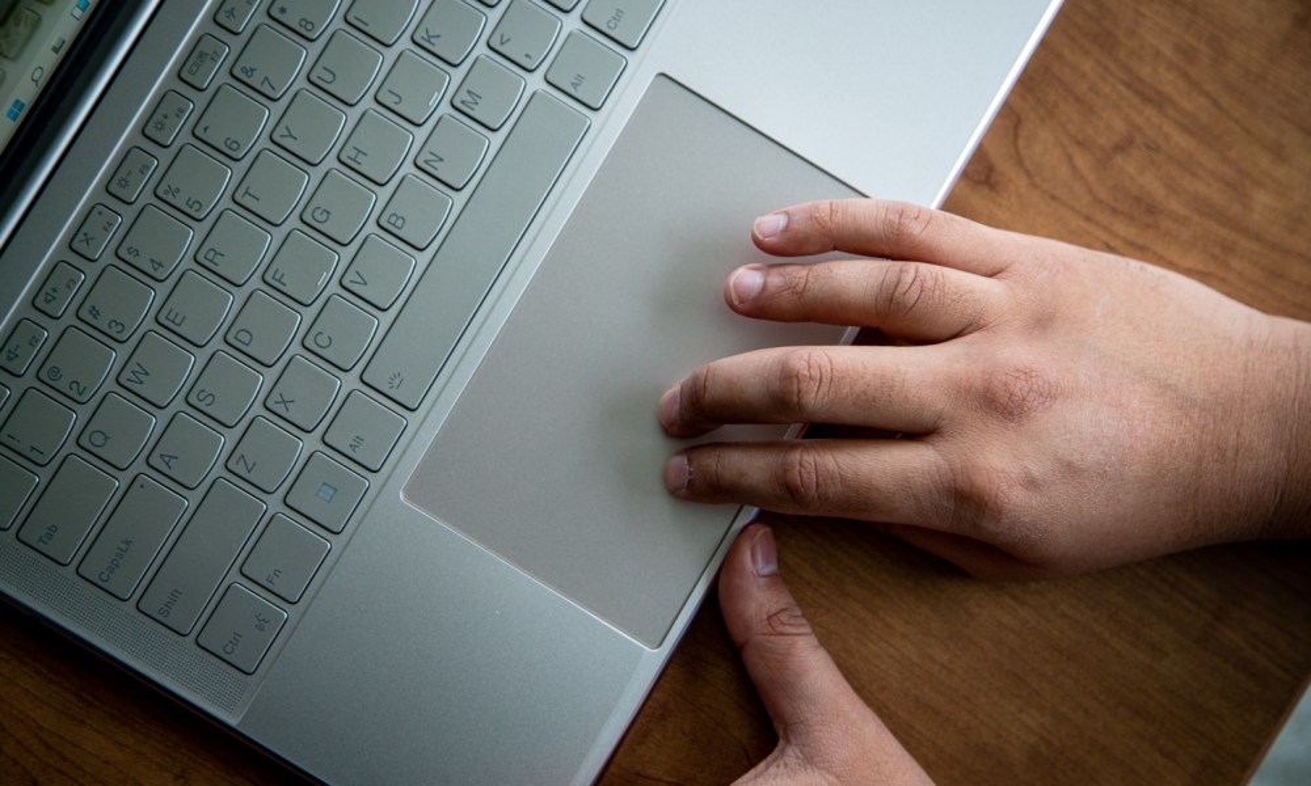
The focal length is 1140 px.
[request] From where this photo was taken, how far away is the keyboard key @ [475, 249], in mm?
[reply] ~307mm
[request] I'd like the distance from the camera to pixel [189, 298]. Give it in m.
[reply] ~0.307m
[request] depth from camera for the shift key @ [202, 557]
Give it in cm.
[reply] ~30.0cm
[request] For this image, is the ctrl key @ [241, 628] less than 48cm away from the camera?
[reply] yes
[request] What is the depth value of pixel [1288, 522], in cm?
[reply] ~32.1cm
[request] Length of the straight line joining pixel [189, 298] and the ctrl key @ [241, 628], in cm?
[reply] ~8.9cm
